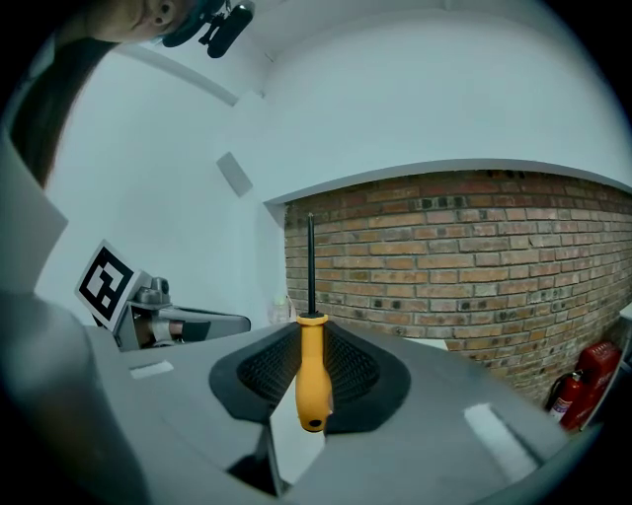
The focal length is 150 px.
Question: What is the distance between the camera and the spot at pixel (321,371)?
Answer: Maybe 0.098 m.

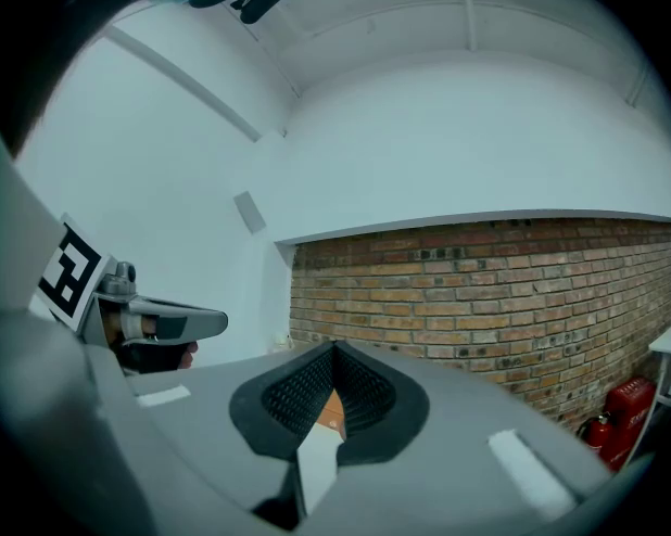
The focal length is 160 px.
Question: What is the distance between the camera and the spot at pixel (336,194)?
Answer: Maybe 0.731 m.

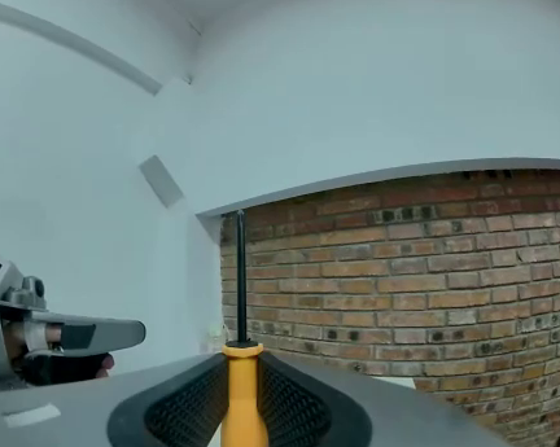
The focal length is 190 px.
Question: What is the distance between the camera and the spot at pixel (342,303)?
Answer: Maybe 0.660 m.

